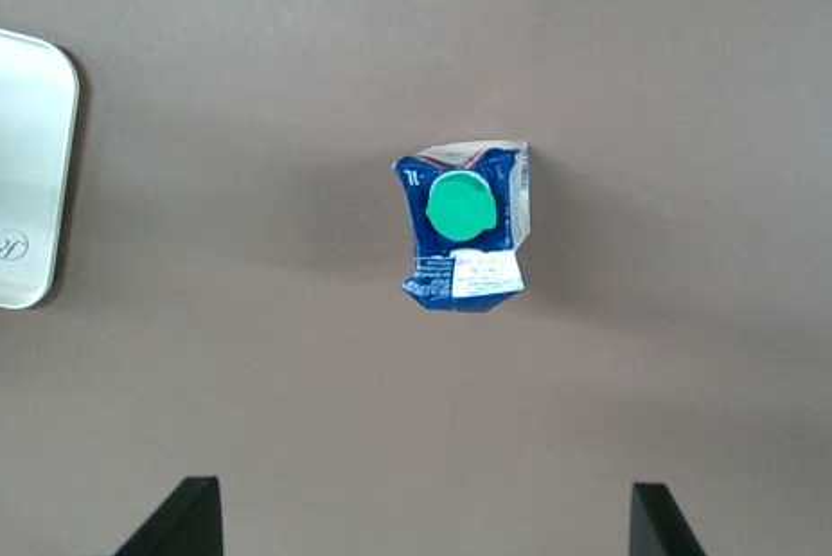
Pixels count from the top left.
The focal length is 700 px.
claw alignment to the milk (mm; positive means right and up) ... (+6, +49)
the milk forward offset from the jaw tips along the gripper's axis (mm) ... 179
